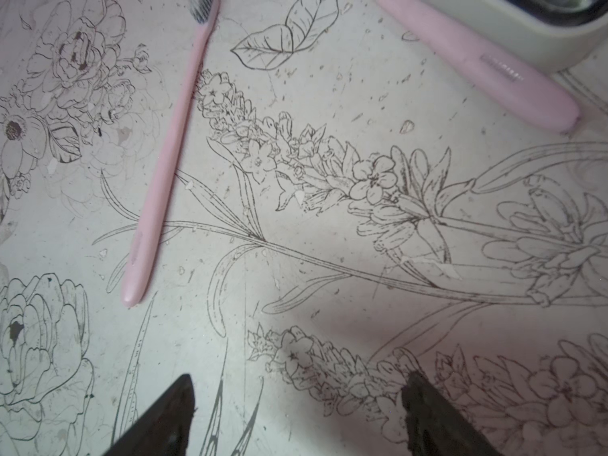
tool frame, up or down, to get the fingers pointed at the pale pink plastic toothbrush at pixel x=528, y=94 Up.
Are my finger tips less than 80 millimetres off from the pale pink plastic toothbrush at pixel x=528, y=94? No.
